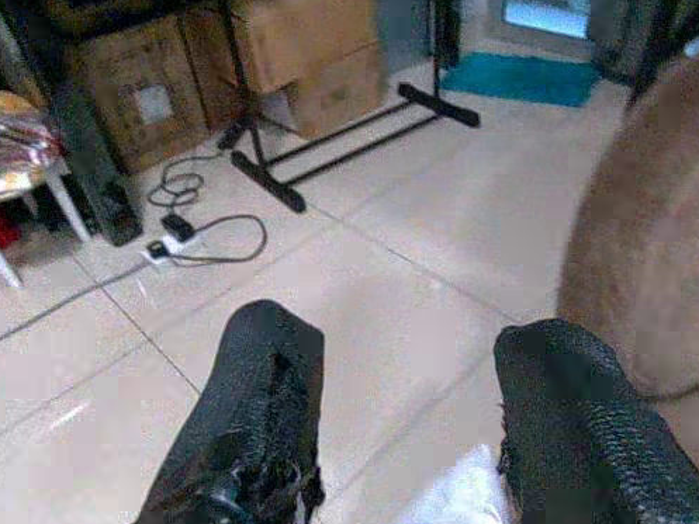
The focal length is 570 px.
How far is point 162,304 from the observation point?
1281mm

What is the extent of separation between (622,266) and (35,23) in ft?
3.800

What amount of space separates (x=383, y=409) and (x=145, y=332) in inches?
21.49

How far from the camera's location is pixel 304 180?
1.590 meters

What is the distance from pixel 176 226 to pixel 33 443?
55.5 cm

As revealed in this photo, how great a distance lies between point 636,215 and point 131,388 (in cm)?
96.9

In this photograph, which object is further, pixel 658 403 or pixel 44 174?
pixel 44 174

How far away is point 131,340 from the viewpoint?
3.963 feet

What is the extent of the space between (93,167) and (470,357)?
94.4cm

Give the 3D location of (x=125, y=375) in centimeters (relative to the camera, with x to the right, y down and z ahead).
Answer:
(-44.5, 22.7, 114.0)

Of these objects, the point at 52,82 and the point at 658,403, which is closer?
the point at 658,403

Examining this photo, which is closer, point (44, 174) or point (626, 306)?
point (626, 306)

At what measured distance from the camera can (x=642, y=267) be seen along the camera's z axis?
471 millimetres

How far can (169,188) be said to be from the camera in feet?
5.316

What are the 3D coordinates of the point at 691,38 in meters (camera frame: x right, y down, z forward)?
(0.559, -0.366, 0.923)

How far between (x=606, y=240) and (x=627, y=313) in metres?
0.068

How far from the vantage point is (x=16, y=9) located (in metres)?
1.097

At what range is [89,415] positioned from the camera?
108.0 centimetres

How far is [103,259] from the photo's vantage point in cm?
141.7

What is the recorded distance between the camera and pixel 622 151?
494 millimetres

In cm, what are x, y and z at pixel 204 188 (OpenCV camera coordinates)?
(-40.3, -20.4, 160.8)
